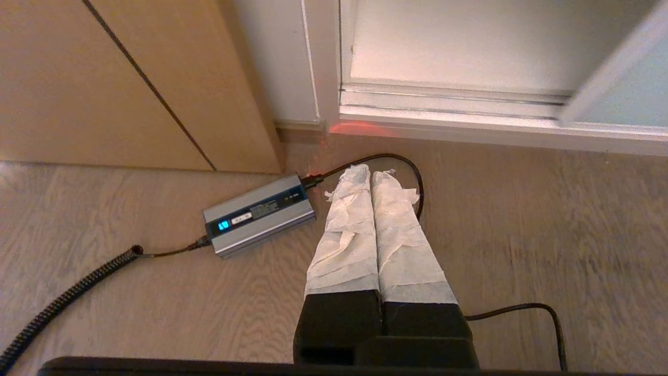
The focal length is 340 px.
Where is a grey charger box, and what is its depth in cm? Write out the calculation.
Position in the image: (272, 209)
Endpoints: (208, 236), (306, 194)
Apparent size = sqrt((306 - 208)^2 + (236 - 194)^2) = 107 px
Physical size ≈ 22.6 cm
Distance = focal length * physical size / apparent size = 340 * 22.6 / 107 = 71.8 cm
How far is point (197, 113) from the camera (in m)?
0.61
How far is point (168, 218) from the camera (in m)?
0.80
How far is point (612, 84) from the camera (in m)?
0.67
